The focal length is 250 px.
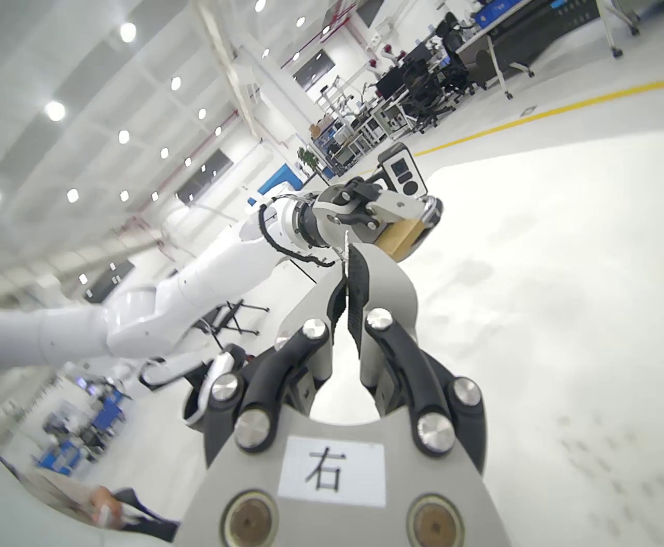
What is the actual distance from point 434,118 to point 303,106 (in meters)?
2.88

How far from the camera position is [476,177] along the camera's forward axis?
0.50 metres

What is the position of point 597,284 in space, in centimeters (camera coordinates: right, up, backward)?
(24.2, -2.4, -22.1)

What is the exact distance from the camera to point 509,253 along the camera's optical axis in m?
0.32

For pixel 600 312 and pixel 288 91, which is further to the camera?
pixel 288 91

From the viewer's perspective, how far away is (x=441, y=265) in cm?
40.6

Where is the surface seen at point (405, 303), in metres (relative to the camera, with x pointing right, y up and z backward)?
(0.028, -0.018, -0.100)

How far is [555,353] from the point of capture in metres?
0.21

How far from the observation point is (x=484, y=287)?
0.32m

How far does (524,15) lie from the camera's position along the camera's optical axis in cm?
220.8

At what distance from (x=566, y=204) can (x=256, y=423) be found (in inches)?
15.94

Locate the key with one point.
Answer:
(345, 248)

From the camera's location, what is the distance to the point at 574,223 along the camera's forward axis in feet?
0.91

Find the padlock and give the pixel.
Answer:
(399, 235)

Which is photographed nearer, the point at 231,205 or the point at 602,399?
the point at 602,399

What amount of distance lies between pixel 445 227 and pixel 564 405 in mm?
334

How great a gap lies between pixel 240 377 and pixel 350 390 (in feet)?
1.14

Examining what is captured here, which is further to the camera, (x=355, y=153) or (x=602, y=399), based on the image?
(x=355, y=153)

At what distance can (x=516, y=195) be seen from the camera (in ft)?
1.25
